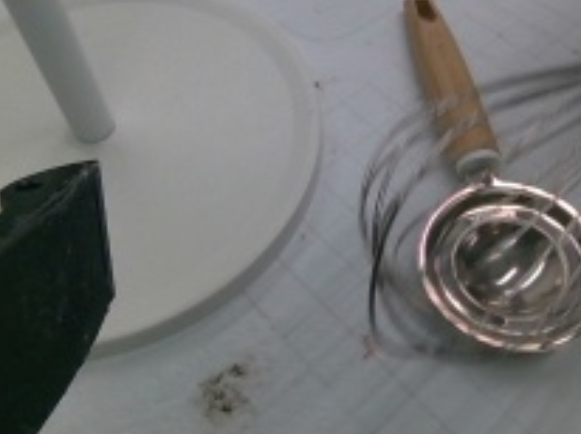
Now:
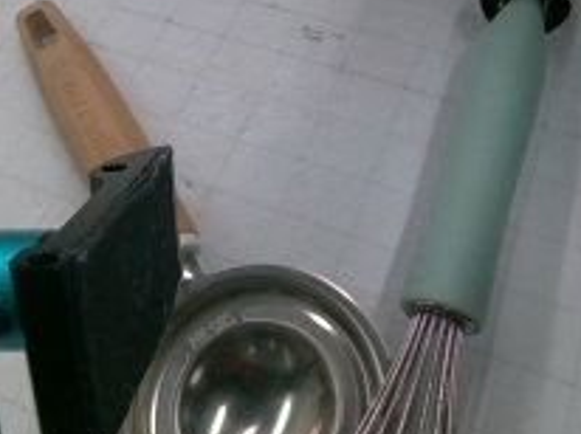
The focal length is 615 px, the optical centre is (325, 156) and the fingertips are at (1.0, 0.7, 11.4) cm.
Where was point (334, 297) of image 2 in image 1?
out of view
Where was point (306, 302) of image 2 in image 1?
[563, 225]
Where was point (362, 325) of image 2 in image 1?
out of view
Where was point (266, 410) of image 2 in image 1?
[528, 263]
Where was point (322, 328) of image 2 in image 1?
[571, 241]
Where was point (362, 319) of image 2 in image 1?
out of view
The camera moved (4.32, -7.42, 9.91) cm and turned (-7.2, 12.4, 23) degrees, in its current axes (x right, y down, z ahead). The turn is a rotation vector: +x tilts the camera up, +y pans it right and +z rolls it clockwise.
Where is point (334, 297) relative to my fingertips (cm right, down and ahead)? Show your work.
Same point in image 1: out of view, so can't triangulate
Estimated depth ≈ 16.7 cm
Right of the camera = (x − centre x) × depth ÷ focal length = (334 − 325) × 16.7 ÷ 615 = 0.2 cm
Down from the camera = (y − centre y) × depth ÷ focal length = (297 − 156) × 16.7 ÷ 615 = 3.8 cm
From the fingertips = (right, down, depth) − fingertips = (0.2, 3.8, 16.7) − (1.0, 0.7, 11.4) = (-0.8, 3.1, 5.3) cm
Between the fingers? no
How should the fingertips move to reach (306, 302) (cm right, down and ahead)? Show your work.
Same point in image 1: (563, 225)
Lens distortion: small
With the camera's turn undone = (563, 225) rotated by (7.2, -12.4, -23) degrees = (416, 80)
Disparity in y = 80 − 302 = -222 px
Pixels from centre = 80 − 156 = -76 px
Depth = (focal length × move down − pixels from centre × move ahead) ÷ disparity = (615 × (-7.42) − (-76) × 9.91) ÷ (-222) = (-4563.3 − (-753.16)) ÷ (-222) = -3810.14 ÷ (-222) = 17.2 cm
Right of the camera = (x − centre x) × depth ÷ focal length = (306 − 325) × 17.2 ÷ 615 = -0.5 cm
Down from the camera = (y − centre y) × depth ÷ focal length = (302 − 156) × 17.2 ÷ 615 = 4.1 cm
From the fingertips = (right, down, depth) − fingertips = (-0.5, 4.1, 17.2) − (1.0, 0.7, 11.4) = (-1.5, 3.4, 5.8) cm
Between the fingers? no
